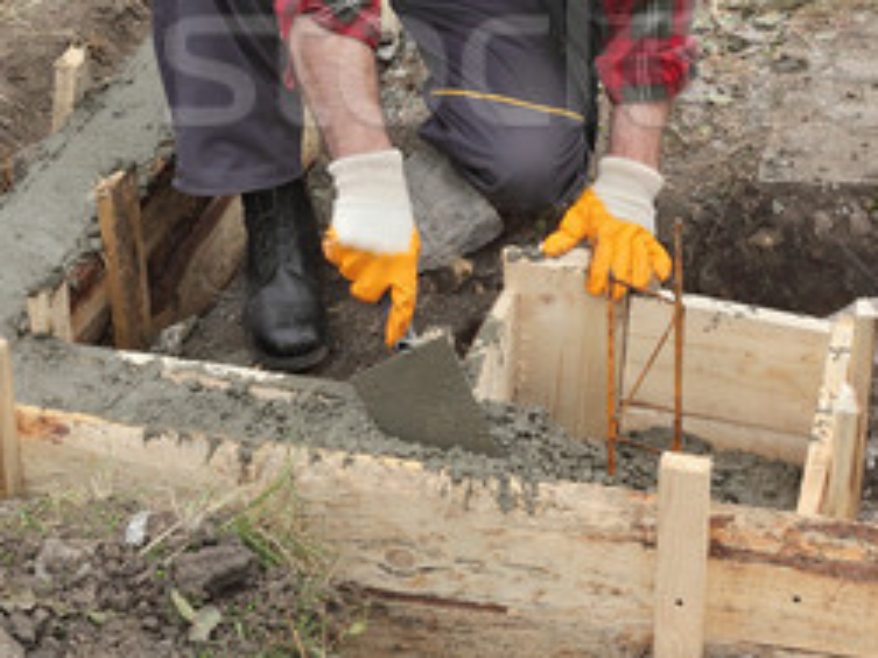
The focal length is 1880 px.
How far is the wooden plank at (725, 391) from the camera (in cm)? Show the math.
Edge pixels: (628, 359), (819, 395)
True size ≈ 33.5 cm
Size in pixels = √((819 − 628)² + (395 − 359)²) = 194 px
Depth = focal length × true size / size in pixels = 1880 × 33.5 / 194 = 324.6 cm
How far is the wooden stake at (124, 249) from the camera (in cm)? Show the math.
Edge pixels: (116, 172), (132, 349)
True size ≈ 33.5 cm
Size in pixels = √((132 − 116)² + (349 − 172)²) = 178 px
Depth = focal length × true size / size in pixels = 1880 × 33.5 / 178 = 353.8 cm
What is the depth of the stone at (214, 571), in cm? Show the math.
Edge pixels: (171, 582), (257, 556)
True size ≈ 12.2 cm
Size in pixels = √((257 − 171)² + (582 − 556)²) = 90 px
Depth = focal length × true size / size in pixels = 1880 × 12.2 / 90 = 254.8 cm
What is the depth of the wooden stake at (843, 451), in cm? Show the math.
Edge pixels: (851, 386), (843, 518)
True size ≈ 20.0 cm
Size in pixels = √((851 − 843)² + (518 − 386)²) = 132 px
Depth = focal length × true size / size in pixels = 1880 × 20.0 / 132 = 284.8 cm
